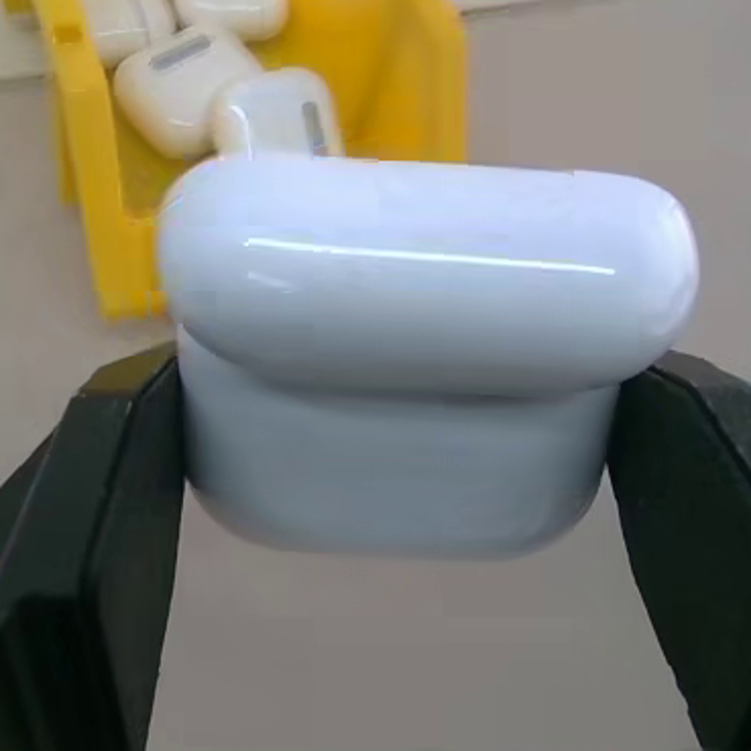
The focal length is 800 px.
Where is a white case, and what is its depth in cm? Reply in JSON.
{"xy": [428, 344], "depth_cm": 7.2}
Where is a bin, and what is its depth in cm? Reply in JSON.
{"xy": [78, 141], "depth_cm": 21.1}
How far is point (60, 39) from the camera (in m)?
0.21
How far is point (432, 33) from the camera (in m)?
0.23
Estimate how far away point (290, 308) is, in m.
0.07
